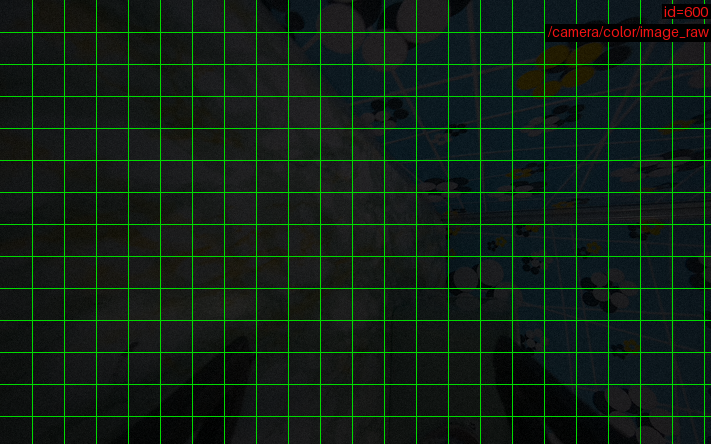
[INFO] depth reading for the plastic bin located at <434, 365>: 0.382 m.
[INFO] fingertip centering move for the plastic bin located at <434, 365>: Right 0.100 m, down 0.288 m.
